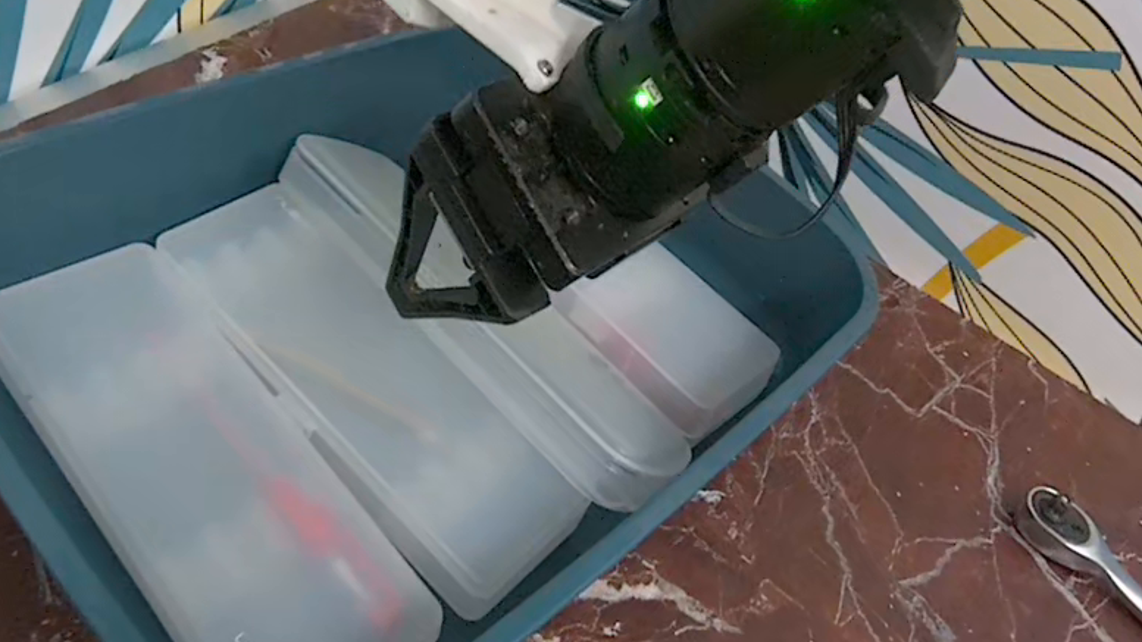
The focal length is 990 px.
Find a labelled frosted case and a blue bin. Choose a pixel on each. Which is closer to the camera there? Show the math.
Labelled frosted case: at (284, 592), depth ≈ 32.0 cm
Blue bin: at (78, 188), depth ≈ 38.8 cm
Comparison: 32.0 < 38.8
Answer: labelled frosted case
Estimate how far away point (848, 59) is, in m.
0.26
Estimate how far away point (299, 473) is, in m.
0.35
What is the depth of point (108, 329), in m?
0.37
